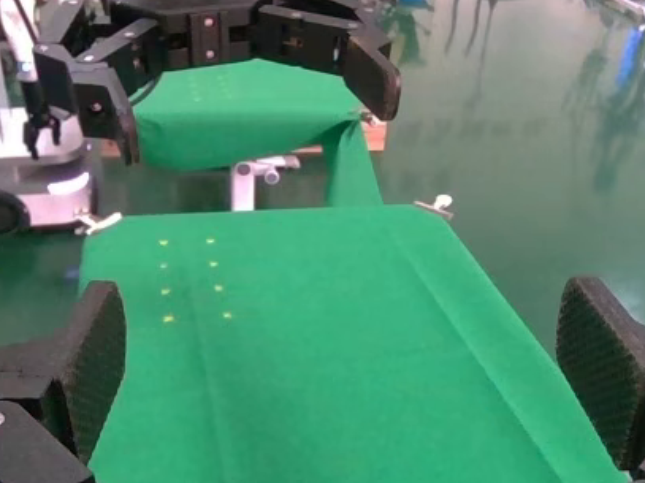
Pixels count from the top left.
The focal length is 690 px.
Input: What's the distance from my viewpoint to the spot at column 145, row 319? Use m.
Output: about 0.84 metres
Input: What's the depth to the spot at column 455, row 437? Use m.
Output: about 0.68 metres
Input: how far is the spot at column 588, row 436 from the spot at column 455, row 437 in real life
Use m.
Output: about 0.13 metres
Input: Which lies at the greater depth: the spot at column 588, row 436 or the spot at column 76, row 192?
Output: the spot at column 76, row 192
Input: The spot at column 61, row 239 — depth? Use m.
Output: about 1.92 metres
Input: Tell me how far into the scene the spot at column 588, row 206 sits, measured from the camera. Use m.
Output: about 2.27 metres
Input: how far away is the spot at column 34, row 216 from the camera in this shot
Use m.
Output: about 1.96 metres
